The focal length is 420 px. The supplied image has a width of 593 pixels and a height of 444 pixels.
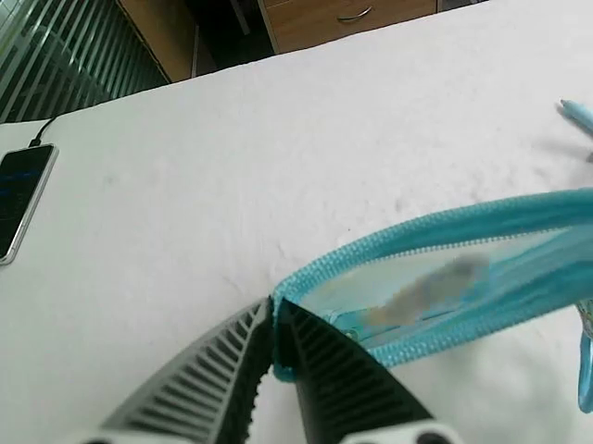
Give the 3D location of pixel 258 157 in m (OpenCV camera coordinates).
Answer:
(-0.029, -0.062, 0.447)

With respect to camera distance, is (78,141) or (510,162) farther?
(78,141)

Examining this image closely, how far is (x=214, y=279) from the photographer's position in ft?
1.245

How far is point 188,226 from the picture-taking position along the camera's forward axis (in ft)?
1.380

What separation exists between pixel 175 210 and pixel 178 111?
0.150 metres

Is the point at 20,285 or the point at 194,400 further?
the point at 20,285

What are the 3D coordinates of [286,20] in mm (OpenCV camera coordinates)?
(1, -569, 1232)

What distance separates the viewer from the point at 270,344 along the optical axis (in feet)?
0.391

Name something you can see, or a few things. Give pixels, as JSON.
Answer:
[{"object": "pouch", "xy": [445, 268]}]

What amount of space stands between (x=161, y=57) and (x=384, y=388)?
1.410 meters

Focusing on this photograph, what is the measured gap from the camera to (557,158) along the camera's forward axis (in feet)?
1.167

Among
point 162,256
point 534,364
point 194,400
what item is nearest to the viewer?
point 194,400

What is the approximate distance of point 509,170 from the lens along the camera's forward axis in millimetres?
361

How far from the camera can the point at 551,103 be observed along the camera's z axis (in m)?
0.385

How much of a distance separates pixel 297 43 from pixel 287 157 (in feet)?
3.222

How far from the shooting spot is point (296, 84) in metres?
0.492

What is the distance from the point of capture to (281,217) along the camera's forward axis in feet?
1.302

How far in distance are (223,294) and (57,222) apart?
23.3 cm
